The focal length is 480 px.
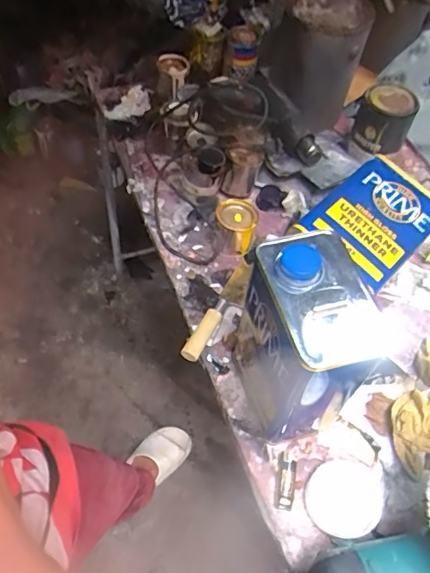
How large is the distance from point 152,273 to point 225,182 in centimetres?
82.6

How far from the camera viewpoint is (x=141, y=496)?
1108 mm

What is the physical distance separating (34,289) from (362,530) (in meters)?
1.416

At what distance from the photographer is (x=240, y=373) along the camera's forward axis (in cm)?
73.0

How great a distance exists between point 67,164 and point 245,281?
1.518 meters

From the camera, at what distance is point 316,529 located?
59.8cm

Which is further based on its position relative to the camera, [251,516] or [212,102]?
[251,516]

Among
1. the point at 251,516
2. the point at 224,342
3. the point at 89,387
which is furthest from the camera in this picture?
the point at 89,387

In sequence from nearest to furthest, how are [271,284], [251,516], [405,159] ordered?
[271,284], [405,159], [251,516]

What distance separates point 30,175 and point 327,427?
1798mm

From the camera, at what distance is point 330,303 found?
0.517m

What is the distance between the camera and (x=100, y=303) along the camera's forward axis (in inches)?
65.12

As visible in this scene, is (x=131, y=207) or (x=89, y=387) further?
(x=131, y=207)

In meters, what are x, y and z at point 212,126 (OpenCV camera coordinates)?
(-0.005, -0.320, 1.028)

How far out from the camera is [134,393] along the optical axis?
1443 millimetres

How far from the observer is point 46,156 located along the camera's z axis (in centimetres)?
210.5

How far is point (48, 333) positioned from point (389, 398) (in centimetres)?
117.6

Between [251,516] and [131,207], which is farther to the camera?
[131,207]

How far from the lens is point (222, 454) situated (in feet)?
4.371

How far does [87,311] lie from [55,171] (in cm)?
75.9

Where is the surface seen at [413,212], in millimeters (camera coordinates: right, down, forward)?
(324, -118, 820)

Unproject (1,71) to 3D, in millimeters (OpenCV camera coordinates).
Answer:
(-928, -918, 2187)

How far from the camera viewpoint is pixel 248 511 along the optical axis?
1.250m
